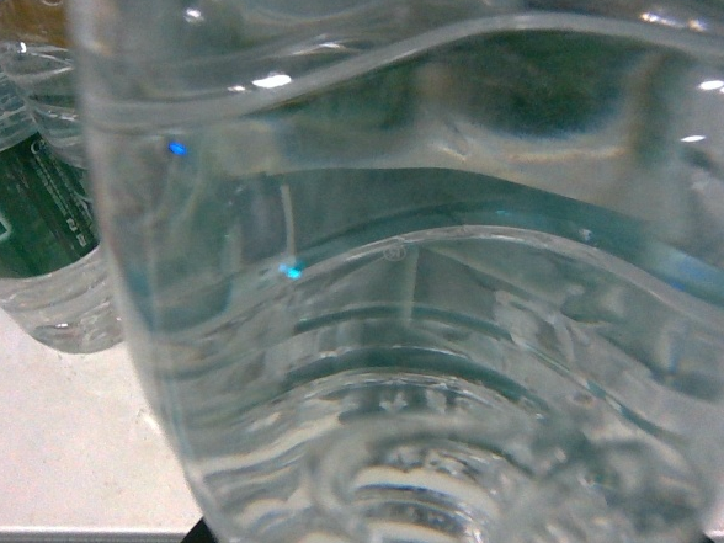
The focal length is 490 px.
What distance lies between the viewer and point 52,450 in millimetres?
213

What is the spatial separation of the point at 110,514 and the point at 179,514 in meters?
0.029

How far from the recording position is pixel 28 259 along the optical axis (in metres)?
0.191

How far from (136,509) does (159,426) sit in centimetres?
3.5

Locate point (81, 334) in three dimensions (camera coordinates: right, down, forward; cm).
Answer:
(-13.6, 3.1, 23.6)

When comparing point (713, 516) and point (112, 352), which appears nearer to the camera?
point (713, 516)

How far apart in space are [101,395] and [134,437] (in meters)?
0.031

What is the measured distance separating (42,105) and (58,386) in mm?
143

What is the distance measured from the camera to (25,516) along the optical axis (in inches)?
7.67

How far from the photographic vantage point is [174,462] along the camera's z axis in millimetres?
207

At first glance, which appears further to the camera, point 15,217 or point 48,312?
point 48,312

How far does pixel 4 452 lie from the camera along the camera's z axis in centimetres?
21.3

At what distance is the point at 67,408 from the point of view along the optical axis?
0.743 ft

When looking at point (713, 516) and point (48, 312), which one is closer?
point (713, 516)

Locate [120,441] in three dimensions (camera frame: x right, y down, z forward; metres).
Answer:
(-0.107, 0.076, 0.214)

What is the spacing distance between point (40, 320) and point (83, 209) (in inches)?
2.62

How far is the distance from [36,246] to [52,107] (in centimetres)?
6.3

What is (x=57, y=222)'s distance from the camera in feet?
0.614

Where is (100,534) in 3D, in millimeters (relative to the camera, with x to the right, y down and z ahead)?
(-104, 105, 190)

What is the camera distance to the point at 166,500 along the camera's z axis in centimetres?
19.7

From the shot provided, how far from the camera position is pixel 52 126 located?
155 mm
